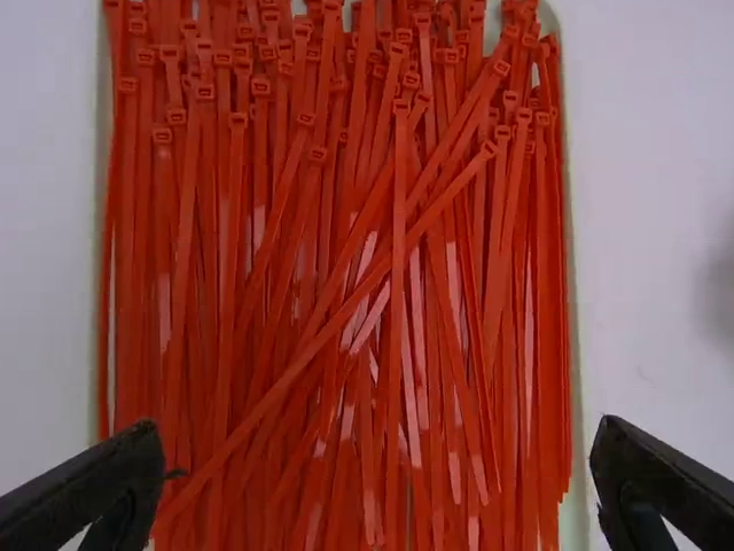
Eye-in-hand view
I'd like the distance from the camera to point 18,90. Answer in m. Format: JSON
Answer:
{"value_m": 0.226}
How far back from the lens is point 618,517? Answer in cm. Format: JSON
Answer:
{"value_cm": 8.5}
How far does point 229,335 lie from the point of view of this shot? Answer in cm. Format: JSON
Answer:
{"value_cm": 22.4}
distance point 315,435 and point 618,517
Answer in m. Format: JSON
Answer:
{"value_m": 0.167}
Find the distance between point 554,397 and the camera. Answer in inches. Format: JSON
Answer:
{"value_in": 10.2}
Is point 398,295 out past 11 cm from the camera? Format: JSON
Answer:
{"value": true}
